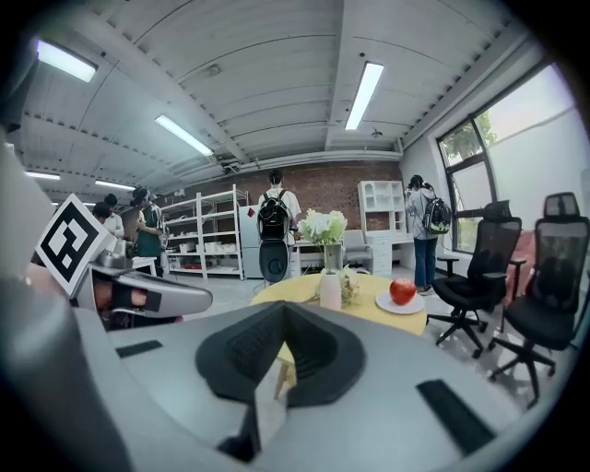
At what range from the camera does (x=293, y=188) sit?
305.7 cm

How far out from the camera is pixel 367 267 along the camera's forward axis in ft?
8.174

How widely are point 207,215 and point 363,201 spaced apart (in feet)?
10.762

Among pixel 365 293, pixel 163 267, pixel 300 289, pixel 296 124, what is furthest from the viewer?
pixel 296 124

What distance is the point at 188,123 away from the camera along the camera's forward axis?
1596 mm

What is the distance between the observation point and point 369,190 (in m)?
2.600

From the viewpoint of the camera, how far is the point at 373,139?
244.1 centimetres

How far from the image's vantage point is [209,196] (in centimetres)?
269.2

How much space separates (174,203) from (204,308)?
4203 millimetres

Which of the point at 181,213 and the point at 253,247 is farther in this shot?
the point at 181,213

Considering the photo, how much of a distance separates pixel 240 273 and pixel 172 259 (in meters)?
2.081

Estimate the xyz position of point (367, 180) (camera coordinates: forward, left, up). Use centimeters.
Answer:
(280.5, -178.3, 125.0)

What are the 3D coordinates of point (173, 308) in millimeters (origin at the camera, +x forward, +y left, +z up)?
(99, 107, -68)

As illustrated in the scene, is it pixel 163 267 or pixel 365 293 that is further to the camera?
pixel 163 267

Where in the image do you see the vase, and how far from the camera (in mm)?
(329, 289), 337 mm

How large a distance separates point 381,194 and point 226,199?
3.432 meters

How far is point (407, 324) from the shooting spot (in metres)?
0.243

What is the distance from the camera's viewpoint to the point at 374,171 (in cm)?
277.1
